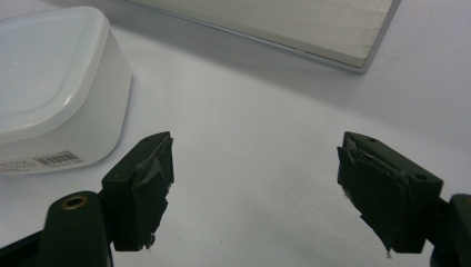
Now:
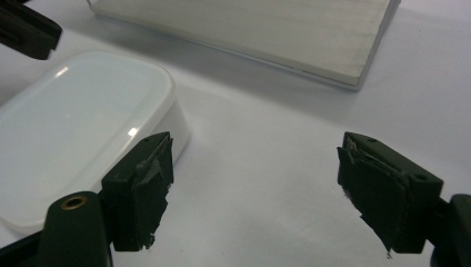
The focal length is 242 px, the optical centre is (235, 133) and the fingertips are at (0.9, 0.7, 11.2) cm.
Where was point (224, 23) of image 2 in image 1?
out of view
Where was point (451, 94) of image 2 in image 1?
[461, 77]
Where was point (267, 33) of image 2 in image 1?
[267, 11]
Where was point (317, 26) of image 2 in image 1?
[321, 3]
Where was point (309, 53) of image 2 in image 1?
[313, 33]
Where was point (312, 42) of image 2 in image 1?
[316, 21]
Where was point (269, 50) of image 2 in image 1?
[269, 29]
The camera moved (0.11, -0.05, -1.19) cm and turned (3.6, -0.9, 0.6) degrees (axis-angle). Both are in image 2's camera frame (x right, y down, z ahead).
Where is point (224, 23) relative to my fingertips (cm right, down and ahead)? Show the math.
Match in image 1: out of view, so can't triangulate
Depth ≈ 28.9 cm
Right of the camera = (x − centre x) × depth ÷ focal length = (224 − 235) × 28.9 ÷ 242 = -1.3 cm
Down from the camera = (y − centre y) × depth ÷ focal length = (23 − 133) × 28.9 ÷ 242 = -13.1 cm
Offset = (right, down, depth) − fingertips = (-1.3, -13.1, 28.9) − (0.9, 0.7, 11.2) = (-2.2, -13.8, 17.7) cm
Would closing now pinch that exact spot? no
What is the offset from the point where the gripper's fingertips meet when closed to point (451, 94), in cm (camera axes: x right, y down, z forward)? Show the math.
Match in image 1: (461, 77)
Lens distortion: small
With the camera's turn undone = (461, 77) rotated by (-3.6, 0.9, -0.6) degrees = (465, 90)
Disparity in x = 465 − 451 = 14 px
Pixels from centre = 465 − 235 = 230 px
Depth = (focal length × move right − pixels from centre × move ahead) ÷ disparity = (242 × 0.11 − 230 × (-1.19)) ÷ 14 = (26.62 − (-273.7)) ÷ 14 = 300.32 ÷ 14 = 21.5 cm
Right of the camera ≈ 19.4 cm
Down from the camera ≈ -3.5 cm
Offset = (right, down, depth) − fingertips = (19.4, -3.5, 21.5) − (0.9, 0.7, 11.2) = (18.5, -4.2, 10.3) cm
Would closing now pinch that exact spot? no
